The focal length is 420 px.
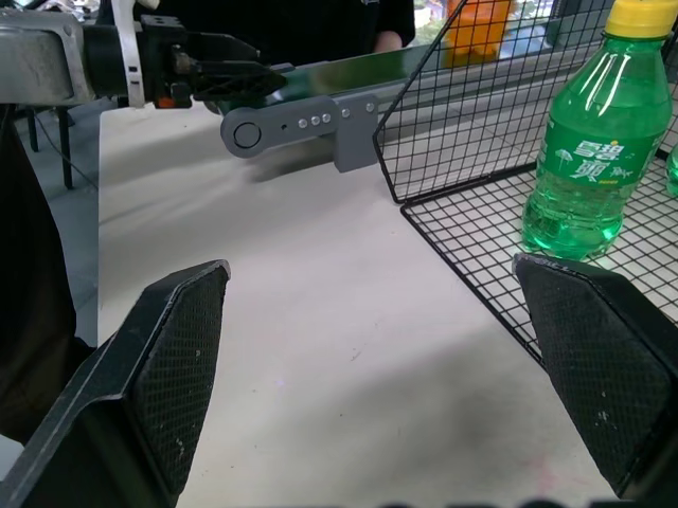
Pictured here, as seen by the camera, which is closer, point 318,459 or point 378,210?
point 318,459

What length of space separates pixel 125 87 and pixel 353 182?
19.4cm

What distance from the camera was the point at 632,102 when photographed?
21.9 cm

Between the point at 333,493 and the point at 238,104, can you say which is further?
the point at 238,104

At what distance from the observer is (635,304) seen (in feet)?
0.23

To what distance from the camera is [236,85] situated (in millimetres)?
317

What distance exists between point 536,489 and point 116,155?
1.552 feet

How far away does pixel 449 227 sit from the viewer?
0.32 m

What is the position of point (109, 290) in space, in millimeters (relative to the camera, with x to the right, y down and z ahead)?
(-158, 27, 293)

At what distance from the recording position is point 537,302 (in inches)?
3.65

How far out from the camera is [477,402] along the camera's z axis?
8.38 inches

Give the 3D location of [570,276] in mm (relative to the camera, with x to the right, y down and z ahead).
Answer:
(45, 5, 79)

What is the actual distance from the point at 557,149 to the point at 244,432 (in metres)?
0.24

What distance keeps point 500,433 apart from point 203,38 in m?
0.34

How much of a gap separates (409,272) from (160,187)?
0.824 ft

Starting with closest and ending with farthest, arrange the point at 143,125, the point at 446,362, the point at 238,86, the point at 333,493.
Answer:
the point at 333,493 → the point at 446,362 → the point at 238,86 → the point at 143,125

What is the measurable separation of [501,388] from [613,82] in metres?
0.17

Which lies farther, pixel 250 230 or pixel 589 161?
pixel 250 230

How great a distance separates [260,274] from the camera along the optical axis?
0.29 m

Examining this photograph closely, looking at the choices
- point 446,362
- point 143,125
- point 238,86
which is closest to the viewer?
point 446,362

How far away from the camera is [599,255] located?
0.945 feet

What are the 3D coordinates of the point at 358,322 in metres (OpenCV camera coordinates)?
(0.015, 0.043, 0.257)

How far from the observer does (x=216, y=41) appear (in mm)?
331
